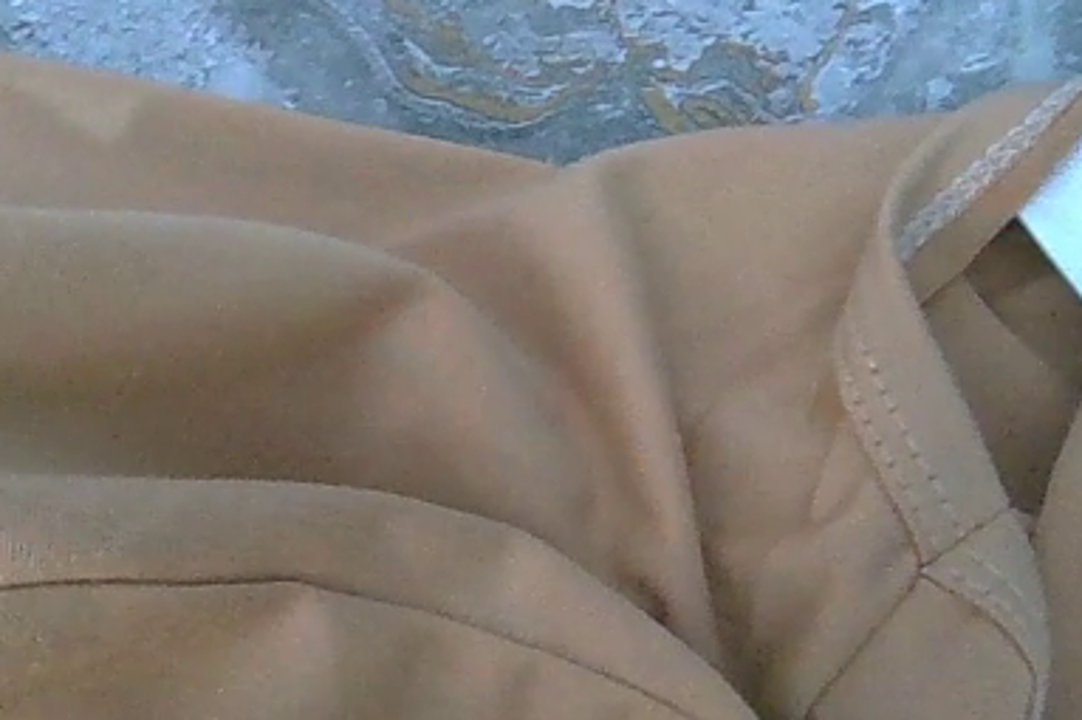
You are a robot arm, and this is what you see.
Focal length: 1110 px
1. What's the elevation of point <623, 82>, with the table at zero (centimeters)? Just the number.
0.0
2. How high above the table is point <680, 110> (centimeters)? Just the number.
0.0
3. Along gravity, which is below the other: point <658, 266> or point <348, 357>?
point <658, 266>
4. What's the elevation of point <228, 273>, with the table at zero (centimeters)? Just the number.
6.6
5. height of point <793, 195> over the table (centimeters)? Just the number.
2.0
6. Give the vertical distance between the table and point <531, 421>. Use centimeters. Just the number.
3.3
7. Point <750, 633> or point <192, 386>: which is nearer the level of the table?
point <750, 633>
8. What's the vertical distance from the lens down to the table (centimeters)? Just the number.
17.3
